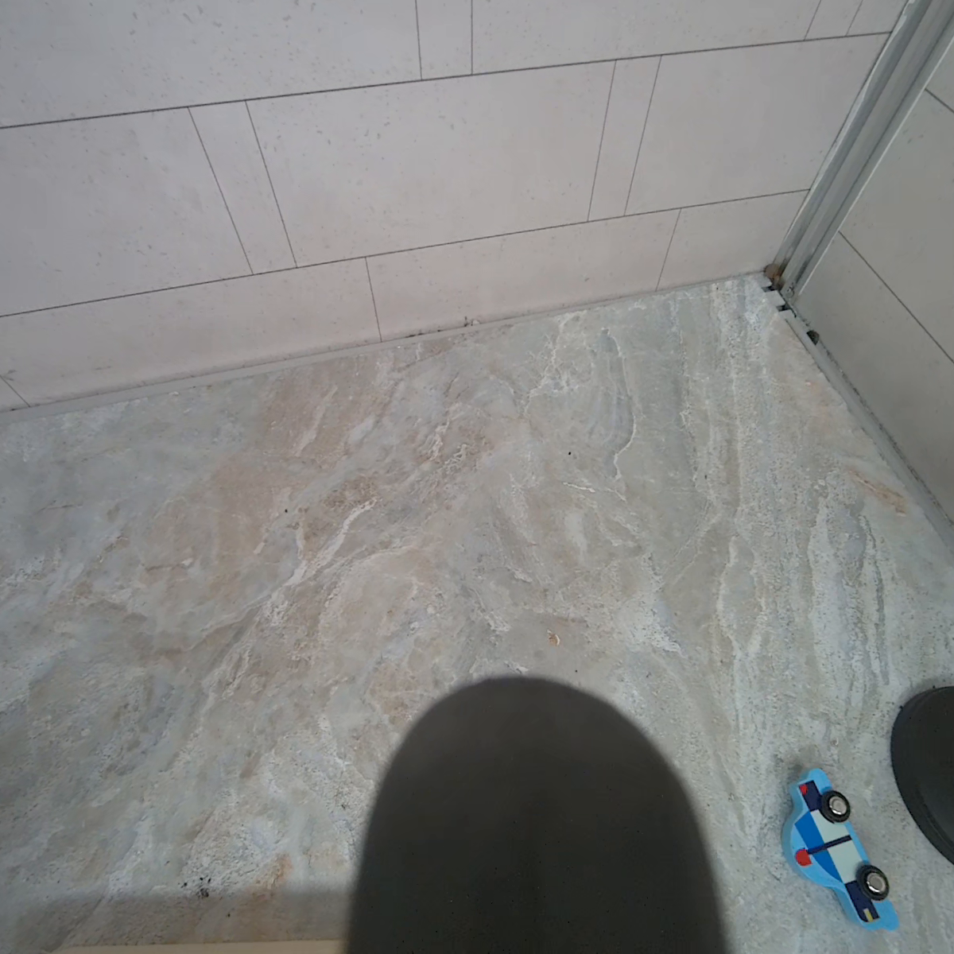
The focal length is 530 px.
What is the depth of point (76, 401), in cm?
49.5
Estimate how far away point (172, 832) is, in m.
0.34
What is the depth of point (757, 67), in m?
0.43
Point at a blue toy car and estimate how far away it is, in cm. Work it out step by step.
Location: (824, 849)
Edge pixels: (804, 875), (861, 846)
Span in pixels = √((861 − 804)² + (875 − 846)²) = 64 px
Real span ≈ 3.9 cm
Distance = focal length × real span / span in pixels = 530 × 3.9 / 64 = 32.3 cm
